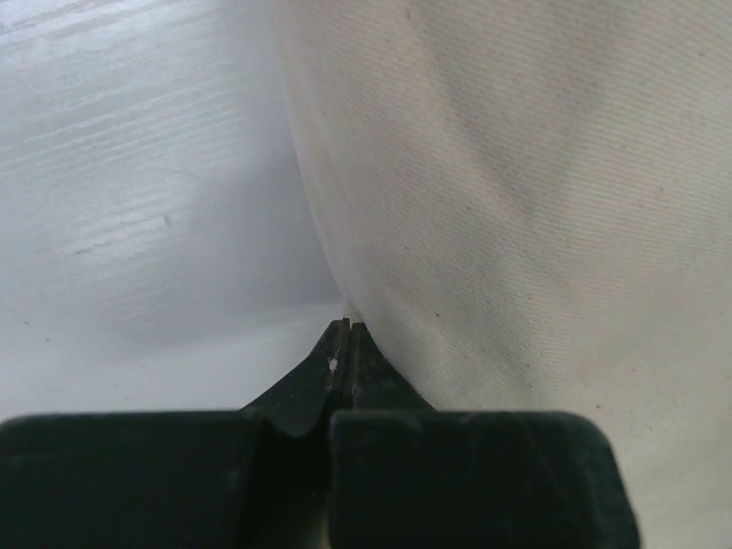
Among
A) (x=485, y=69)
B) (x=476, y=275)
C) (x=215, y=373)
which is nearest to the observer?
(x=485, y=69)

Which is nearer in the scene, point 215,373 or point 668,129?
point 668,129

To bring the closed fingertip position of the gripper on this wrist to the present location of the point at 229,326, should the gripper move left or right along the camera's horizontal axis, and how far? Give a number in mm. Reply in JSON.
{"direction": "left", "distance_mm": 41}

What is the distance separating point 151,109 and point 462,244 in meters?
0.09

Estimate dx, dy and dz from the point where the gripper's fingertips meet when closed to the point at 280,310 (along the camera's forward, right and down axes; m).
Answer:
(0.002, -0.024, -0.006)

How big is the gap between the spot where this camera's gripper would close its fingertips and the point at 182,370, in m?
0.06

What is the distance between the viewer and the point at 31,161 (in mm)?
113

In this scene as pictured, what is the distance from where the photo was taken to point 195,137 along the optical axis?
0.384 ft

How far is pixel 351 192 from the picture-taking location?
0.398 ft

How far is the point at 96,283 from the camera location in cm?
13.3

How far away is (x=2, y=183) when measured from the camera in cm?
11.4

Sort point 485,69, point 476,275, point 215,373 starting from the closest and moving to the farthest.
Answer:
point 485,69
point 476,275
point 215,373

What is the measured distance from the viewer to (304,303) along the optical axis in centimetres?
15.1

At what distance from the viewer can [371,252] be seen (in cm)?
12.9

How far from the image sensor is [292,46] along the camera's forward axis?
104 millimetres

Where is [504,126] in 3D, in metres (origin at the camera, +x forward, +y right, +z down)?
(0.110, 0.033, -0.038)

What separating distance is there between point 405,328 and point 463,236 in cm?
3.6

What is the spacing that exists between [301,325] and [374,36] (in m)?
0.09

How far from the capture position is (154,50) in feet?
0.34

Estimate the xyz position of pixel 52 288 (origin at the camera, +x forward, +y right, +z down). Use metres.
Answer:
(0.131, -0.094, 0.002)

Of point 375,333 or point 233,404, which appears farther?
point 233,404

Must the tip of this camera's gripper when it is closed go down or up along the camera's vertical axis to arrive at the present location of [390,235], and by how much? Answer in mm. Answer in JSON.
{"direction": "up", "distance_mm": 29}

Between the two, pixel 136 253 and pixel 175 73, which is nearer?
pixel 175 73

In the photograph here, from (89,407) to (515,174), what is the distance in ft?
0.53

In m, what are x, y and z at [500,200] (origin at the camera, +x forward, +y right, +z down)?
(0.120, 0.035, -0.021)

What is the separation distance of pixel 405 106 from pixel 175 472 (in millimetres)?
95

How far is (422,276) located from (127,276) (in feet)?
0.29
